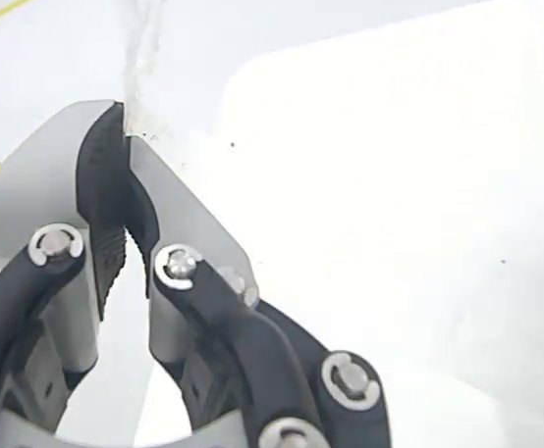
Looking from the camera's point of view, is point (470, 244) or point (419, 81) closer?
point (470, 244)

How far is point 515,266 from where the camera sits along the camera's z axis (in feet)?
1.270

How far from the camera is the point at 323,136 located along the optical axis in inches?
19.54

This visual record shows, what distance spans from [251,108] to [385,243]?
22.0 cm

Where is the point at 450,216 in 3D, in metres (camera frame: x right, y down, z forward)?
(0.134, -0.008, 0.418)

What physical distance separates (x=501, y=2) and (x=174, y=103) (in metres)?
1.228

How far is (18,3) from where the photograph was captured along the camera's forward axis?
8.886 feet

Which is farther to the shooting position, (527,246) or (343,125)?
(343,125)

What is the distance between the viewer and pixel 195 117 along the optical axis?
1484mm

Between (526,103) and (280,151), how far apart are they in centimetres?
20.9

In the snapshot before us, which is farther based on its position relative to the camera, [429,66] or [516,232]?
[429,66]

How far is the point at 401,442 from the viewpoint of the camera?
0.372m

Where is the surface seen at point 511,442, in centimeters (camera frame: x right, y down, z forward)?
(14.1, 13.1, 34.9)

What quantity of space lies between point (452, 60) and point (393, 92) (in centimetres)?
5.6

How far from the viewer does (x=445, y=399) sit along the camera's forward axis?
0.373 m

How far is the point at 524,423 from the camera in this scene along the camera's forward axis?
0.350 meters

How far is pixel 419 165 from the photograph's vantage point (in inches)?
17.49

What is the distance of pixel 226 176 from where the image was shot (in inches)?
20.83

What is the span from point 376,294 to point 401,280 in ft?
0.069

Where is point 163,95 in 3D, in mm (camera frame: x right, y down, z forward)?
(-363, -446, 1602)

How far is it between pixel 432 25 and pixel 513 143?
14.9cm
